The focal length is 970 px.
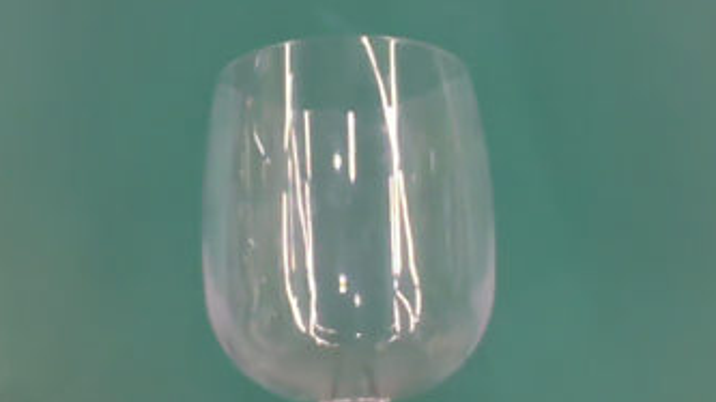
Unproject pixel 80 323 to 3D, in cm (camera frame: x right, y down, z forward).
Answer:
(-12.2, 5.4, 43.2)

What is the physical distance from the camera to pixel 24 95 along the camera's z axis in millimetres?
429

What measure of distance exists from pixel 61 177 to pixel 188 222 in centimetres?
5.9

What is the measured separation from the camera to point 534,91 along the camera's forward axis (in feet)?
1.43

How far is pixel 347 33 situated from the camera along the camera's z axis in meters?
0.43

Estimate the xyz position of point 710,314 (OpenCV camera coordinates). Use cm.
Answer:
(15.9, 5.1, 44.0)

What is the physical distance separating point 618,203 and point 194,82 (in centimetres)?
19.8

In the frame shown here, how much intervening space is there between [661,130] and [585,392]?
0.12 metres

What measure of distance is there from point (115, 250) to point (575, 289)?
206 mm

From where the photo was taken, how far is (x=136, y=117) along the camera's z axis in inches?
16.97

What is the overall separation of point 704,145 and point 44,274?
30.0 centimetres

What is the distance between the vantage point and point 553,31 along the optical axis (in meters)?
0.43

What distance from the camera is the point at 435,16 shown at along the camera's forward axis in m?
0.43

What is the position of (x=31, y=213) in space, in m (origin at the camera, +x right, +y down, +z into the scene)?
(-0.144, 0.006, 0.430)

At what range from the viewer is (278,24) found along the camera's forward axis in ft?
1.42

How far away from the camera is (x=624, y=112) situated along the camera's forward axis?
1.433 feet

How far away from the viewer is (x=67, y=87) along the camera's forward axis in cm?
43.0

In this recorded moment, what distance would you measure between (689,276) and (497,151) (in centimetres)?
10.3
